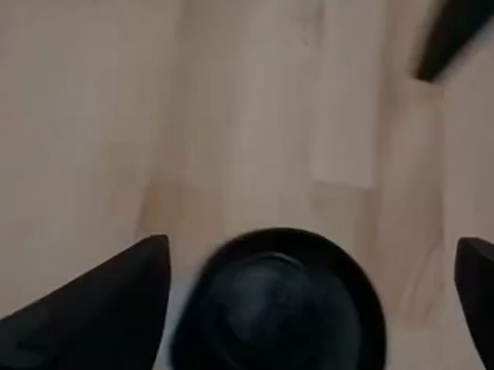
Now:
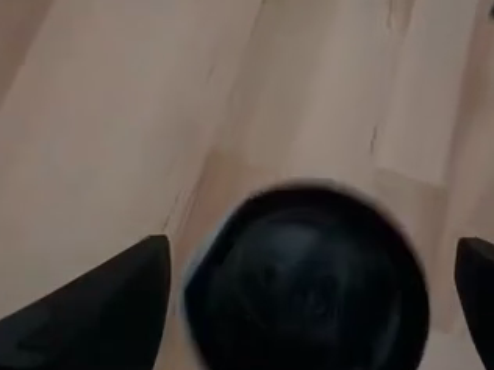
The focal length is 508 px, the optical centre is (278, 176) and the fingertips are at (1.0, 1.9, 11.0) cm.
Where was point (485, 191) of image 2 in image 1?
[411, 188]
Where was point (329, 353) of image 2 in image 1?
out of view
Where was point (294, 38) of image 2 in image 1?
[216, 62]
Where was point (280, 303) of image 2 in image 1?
[255, 345]
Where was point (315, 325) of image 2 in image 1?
[284, 361]
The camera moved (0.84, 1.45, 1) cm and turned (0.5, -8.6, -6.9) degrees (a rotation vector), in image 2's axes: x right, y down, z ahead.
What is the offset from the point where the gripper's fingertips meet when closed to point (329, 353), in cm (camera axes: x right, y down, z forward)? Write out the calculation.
In image 1: out of view, so can't triangulate
Depth by eye ≈ 10.6 cm
Right of the camera = (x − centre x) × depth / focal length = (329 − 278) × 10.6 / 508 = 1.1 cm
Down from the camera = (y − centre y) × depth / focal length = (353 − 176) × 10.6 / 508 = 3.7 cm
Offset = (right, down, depth) − fingertips = (1.1, 3.7, 10.6) − (1.0, 1.9, 11.0) = (0.1, 1.8, -0.4) cm
Between the fingers? maybe
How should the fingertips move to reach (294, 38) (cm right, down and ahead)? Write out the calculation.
In image 1: (216, 62)
Lens distortion: small
Corrected for the turn = (216, 62) rotated by (-0.5, 8.6, 6.9) degrees = (306, 65)
Shift in y = 65 − 38 = 27 px
Pixels from centre = 65 − 176 = -111 px
Depth = (focal length × move down − pixels from centre × move ahead) / shift = (508 × 1.45 − (-111) × 1) / 27 = (736.6 − (-111)) / 27 = 847.6 / 27 = 31.4 cm
Right of the camera = (x − centre x) × depth / focal length = (294 − 278) × 31.4 / 508 = 1.0 cm
Down from the camera = (y − centre y) × depth / focal length = (38 − 176) × 31.4 / 508 = -8.5 cm
Offset = (right, down, depth) − fingertips = (1.0, -8.5, 31.4) − (1.0, 1.9, 11.0) = (0.0, -10.4, 20.4) cm
Between the fingers? no
